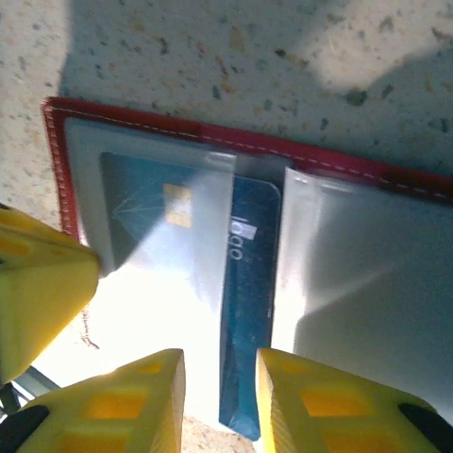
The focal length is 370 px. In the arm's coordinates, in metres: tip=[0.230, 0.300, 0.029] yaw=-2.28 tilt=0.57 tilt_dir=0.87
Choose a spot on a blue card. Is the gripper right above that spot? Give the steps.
Blue card: pixel (250, 283)
Spot straight below the gripper: (241, 340)
Gap right in the image: about 0.002 m
Gap up in the image: about 0.020 m
Image right, in the arm's axes = (cos(yaw), sin(yaw)) = (cos(-2.28), sin(-2.28)) = (-0.651, -0.759)
Image up, in the arm's axes = (-sin(yaw), cos(yaw)) = (0.759, -0.651)
Move = gap right * image right + gap up * image up = 0.002 * (-0.651, -0.759) + 0.020 * (0.759, -0.651) = (0.014, -0.015) m
Goal = tip + move = (0.230, 0.300) + (0.014, -0.015) = (0.244, 0.285) m
Length of the move = sqrt(0.014^2 + (-0.015)^2) = 0.021 m
Lined up (within 0.02 m)? 0.021 >= 0.02, so no
